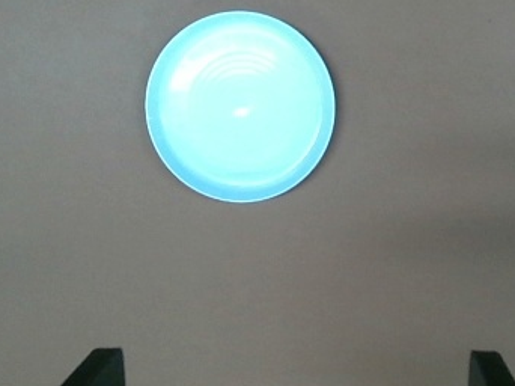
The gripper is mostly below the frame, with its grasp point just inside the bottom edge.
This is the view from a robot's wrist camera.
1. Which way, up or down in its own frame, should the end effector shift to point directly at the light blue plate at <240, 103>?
Up
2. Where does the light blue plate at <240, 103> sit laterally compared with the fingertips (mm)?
Left: 82mm
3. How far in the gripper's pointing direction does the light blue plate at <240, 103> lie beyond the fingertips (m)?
Around 0.424m
